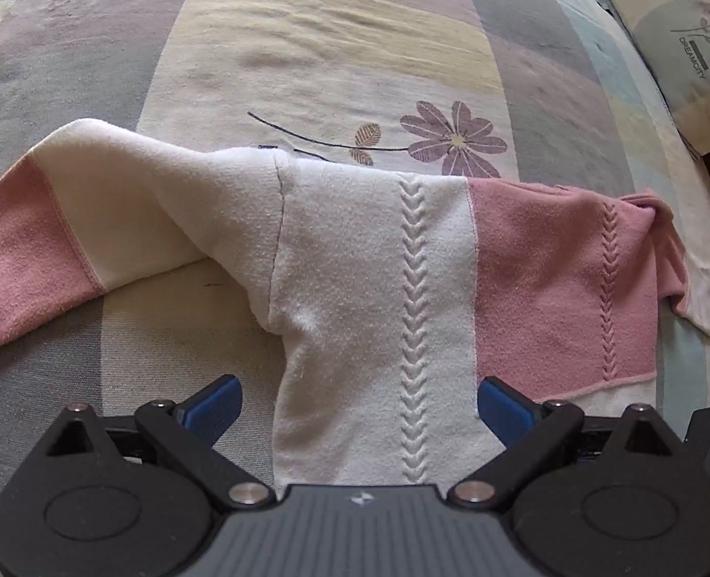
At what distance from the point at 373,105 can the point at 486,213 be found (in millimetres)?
132

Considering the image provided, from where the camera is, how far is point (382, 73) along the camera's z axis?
0.311 metres

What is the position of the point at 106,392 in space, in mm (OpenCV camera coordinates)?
(-154, 64, 196)

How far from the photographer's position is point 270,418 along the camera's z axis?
0.745ft

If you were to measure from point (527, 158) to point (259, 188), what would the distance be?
27.7cm

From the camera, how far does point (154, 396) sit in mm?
206

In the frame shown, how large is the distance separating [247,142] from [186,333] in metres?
0.141

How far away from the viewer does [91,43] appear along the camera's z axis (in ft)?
0.745

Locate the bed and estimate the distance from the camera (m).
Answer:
(315, 45), 0.295 m

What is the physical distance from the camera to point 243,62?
0.879 ft

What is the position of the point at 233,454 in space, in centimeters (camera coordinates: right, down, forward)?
(-7.6, 10.3, 21.4)

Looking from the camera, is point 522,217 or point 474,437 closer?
point 474,437

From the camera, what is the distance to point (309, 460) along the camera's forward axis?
0.749ft

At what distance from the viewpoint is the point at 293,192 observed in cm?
22.4

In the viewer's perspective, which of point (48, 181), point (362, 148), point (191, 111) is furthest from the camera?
point (362, 148)

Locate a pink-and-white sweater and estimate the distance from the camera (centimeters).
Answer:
[376,271], 25.2 centimeters

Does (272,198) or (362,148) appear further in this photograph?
(362,148)

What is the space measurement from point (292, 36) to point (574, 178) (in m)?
0.329

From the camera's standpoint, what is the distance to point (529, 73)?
38.5 cm
